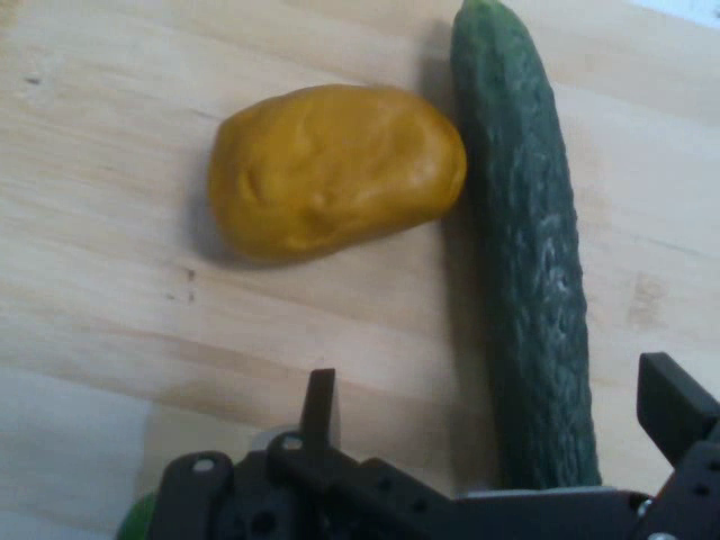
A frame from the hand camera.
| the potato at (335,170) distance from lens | 22.0 centimeters |
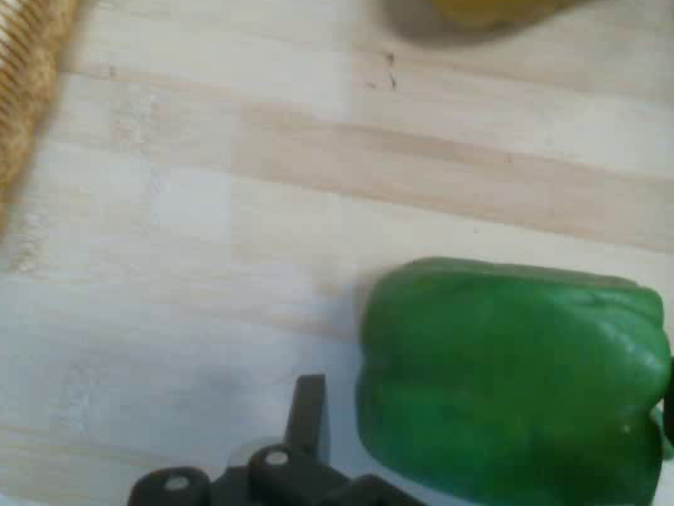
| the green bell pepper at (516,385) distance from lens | 16.7 centimeters |
